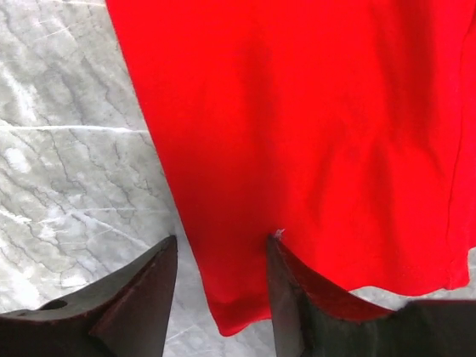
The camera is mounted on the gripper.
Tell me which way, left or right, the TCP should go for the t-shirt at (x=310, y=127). The t-shirt at (x=310, y=127)? right.
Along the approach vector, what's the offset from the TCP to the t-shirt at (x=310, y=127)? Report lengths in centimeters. The t-shirt at (x=310, y=127): 2.4 centimeters.
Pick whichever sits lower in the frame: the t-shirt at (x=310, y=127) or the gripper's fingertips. In the frame, the gripper's fingertips appear lower than the t-shirt at (x=310, y=127).
